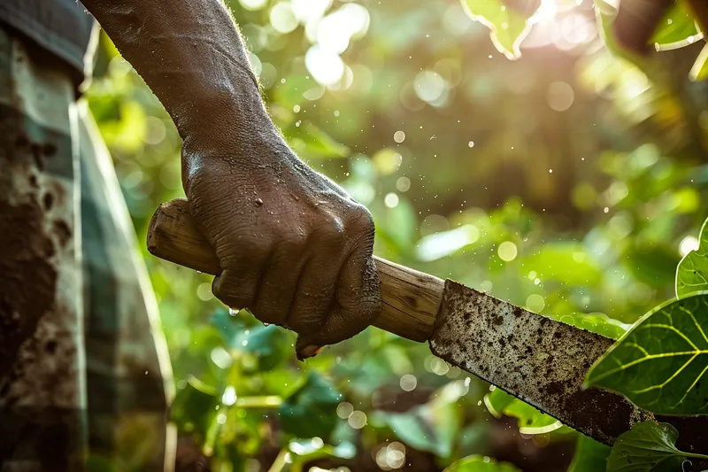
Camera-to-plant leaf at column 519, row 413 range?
64.6 cm.
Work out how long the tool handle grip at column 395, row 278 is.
15.8 cm.
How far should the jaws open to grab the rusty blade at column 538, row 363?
4.5 cm.
